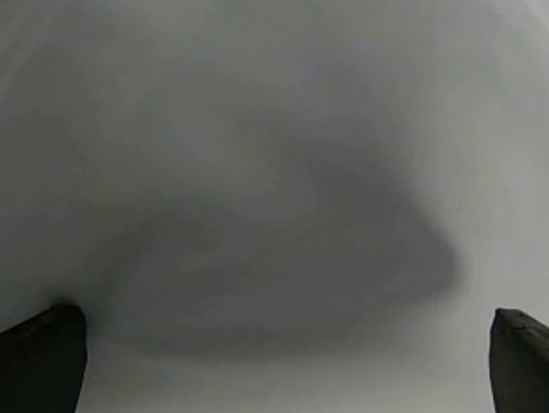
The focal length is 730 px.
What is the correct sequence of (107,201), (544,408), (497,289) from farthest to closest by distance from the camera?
(497,289), (107,201), (544,408)

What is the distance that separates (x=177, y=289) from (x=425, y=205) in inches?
2.11

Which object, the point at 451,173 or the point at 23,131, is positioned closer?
the point at 23,131

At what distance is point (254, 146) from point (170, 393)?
68 mm

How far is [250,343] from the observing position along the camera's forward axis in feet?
0.54

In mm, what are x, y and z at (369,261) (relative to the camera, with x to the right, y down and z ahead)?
(20, 12, 156)

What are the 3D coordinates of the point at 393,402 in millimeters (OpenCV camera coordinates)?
(31, 50, 184)

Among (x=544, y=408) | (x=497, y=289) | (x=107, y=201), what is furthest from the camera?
(x=497, y=289)

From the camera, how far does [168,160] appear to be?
133 mm

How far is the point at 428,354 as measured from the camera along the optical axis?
17.6 cm

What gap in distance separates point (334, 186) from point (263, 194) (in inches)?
0.55

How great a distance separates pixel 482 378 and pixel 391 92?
0.294 feet

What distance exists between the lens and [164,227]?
0.14m

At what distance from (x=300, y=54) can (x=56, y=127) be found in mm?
43

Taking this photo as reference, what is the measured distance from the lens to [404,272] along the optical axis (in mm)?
159

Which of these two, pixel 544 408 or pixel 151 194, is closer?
pixel 544 408

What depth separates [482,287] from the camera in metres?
0.17

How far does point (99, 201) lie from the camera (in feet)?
0.44

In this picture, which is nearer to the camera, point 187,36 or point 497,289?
point 187,36

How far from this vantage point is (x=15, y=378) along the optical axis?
4.66 inches

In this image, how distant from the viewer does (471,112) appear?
0.454ft

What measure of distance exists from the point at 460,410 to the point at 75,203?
0.379 feet

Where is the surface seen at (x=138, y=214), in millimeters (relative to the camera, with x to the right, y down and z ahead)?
(-25, 2, 138)
